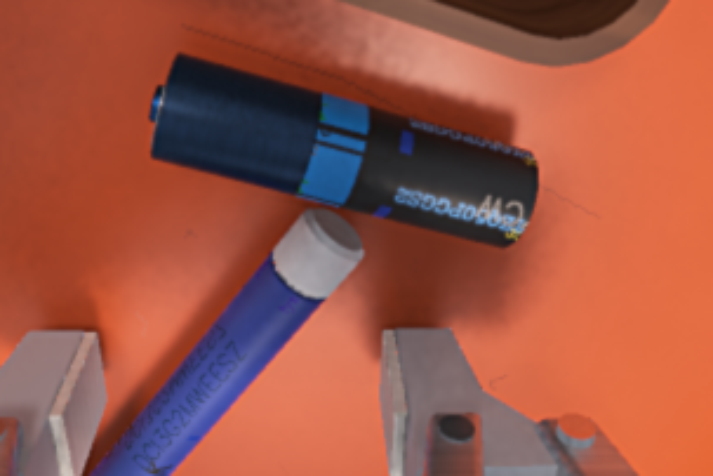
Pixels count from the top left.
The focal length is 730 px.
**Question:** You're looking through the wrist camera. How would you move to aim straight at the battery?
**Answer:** right by 1.5 cm, up by 4.1 cm

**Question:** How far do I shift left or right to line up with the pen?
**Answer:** left by 0.5 cm

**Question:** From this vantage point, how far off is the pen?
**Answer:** approximately 11.3 cm

